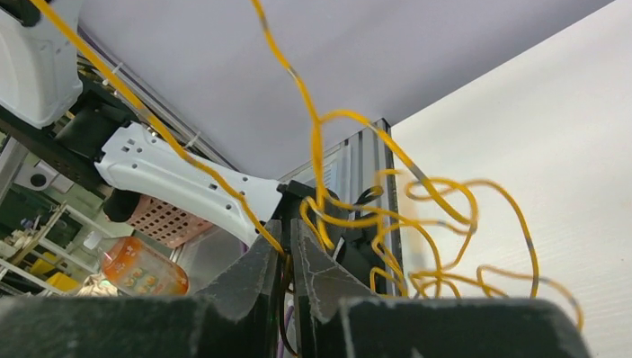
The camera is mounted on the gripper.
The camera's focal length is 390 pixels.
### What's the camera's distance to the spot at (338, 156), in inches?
26.8 inches.

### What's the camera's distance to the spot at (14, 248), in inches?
135.8 inches.

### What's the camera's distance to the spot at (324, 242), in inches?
14.4 inches.

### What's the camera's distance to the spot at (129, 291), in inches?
25.8 inches.

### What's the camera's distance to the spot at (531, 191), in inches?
15.4 inches.

